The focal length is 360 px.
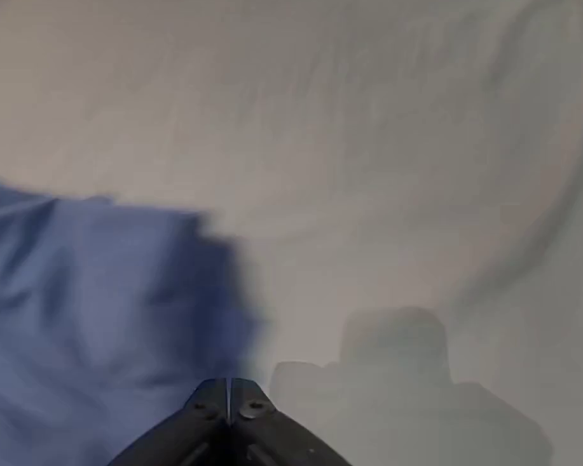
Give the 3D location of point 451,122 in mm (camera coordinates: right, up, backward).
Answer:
(105, 69, -214)

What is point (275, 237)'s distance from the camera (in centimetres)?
19.3

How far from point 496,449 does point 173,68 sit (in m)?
0.343

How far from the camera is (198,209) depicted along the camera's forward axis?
20.8 centimetres

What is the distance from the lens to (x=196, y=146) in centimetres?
23.1

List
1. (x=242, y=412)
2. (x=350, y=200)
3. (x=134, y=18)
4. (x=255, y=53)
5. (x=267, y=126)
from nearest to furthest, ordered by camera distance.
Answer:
(x=242, y=412) < (x=350, y=200) < (x=267, y=126) < (x=255, y=53) < (x=134, y=18)

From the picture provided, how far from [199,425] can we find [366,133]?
0.622 feet

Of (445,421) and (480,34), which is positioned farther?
(480,34)

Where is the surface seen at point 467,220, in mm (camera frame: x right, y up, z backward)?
(96, 6, -183)

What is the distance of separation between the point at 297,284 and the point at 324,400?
0.059 m

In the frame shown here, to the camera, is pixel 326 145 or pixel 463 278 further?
pixel 326 145

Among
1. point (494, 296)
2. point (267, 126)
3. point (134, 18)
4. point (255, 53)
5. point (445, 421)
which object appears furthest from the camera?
point (134, 18)

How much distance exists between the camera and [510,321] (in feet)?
0.516

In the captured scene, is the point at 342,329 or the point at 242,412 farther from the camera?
the point at 342,329

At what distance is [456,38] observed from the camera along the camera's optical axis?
25.2 centimetres

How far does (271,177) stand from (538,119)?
0.621ft

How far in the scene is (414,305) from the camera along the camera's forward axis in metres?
0.168

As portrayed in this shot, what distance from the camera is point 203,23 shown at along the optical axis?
0.310m

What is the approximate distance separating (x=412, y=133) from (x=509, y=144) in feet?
0.214

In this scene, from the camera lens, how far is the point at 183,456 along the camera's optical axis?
0.066 m

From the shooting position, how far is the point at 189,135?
23.7 centimetres

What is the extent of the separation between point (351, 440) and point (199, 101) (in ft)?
0.785

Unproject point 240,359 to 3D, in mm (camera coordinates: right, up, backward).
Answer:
(-24, -62, -167)
